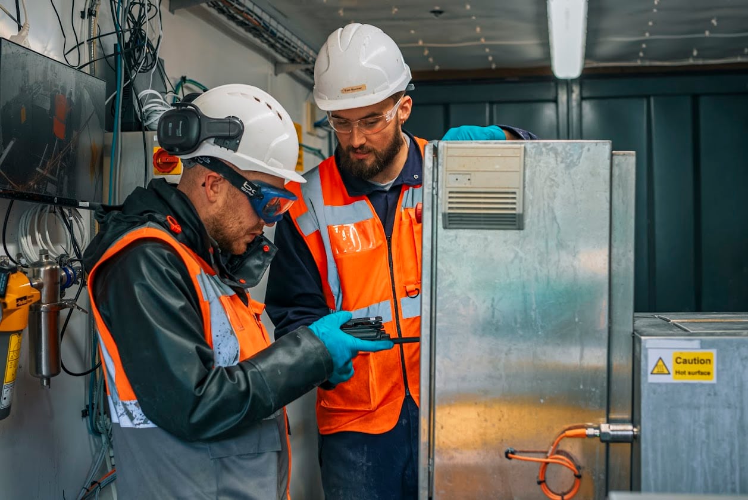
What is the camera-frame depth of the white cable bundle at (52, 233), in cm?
229.1
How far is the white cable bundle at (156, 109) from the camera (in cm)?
269.1
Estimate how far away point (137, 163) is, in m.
2.66
